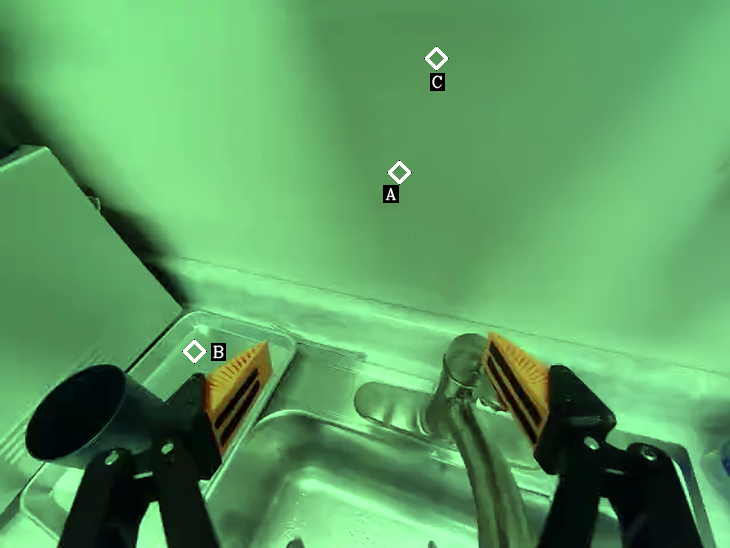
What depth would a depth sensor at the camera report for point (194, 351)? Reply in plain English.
The camera sees point (194, 351) at a depth of 47.6 centimetres.
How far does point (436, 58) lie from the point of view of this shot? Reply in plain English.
From where the picture was taken, point (436, 58) is about 19.2 centimetres away.
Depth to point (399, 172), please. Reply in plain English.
The camera is separated from point (399, 172) by 26.0 centimetres.
